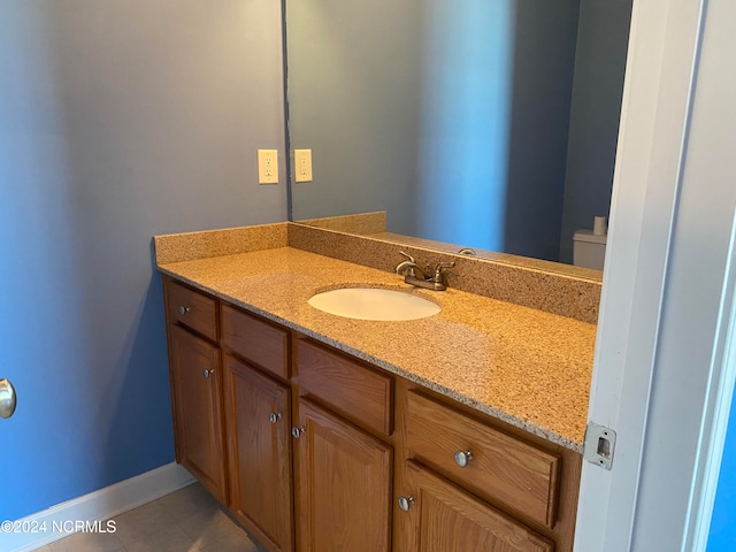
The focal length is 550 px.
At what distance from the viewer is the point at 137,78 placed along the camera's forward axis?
174 centimetres

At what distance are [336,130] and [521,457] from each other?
4.97 ft

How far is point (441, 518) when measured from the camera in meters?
1.05

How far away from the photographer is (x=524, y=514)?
35.3 inches

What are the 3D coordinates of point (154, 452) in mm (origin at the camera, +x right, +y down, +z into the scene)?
(-774, 641, 1998)

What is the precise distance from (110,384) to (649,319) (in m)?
1.79

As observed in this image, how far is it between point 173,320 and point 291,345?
71cm

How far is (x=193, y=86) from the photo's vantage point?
1.85 m

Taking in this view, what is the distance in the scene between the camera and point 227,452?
5.65 feet

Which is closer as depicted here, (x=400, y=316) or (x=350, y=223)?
(x=400, y=316)

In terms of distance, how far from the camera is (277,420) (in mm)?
1458

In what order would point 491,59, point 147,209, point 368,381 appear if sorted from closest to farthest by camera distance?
point 368,381 < point 491,59 < point 147,209

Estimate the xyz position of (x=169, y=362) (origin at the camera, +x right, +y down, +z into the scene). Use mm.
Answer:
(-709, 310, 1968)

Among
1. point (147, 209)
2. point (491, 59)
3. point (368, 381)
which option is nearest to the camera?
point (368, 381)

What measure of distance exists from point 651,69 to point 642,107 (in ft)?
0.10

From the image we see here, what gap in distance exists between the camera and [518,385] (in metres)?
0.95

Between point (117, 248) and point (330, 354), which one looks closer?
point (330, 354)

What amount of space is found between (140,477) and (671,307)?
1.96 m

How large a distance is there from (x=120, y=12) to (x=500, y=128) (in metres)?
1.20

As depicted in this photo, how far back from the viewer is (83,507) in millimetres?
1856

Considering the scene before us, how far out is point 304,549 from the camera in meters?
1.46

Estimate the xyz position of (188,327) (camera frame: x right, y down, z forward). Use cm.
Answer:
(-60, 17, 183)

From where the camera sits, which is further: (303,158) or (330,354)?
(303,158)
